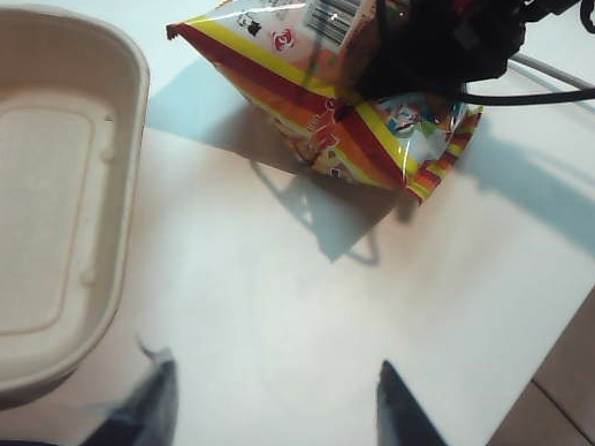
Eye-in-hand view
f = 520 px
Distance from the claw tips to the plastic packet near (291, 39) is estimated at 19.3 centimetres.
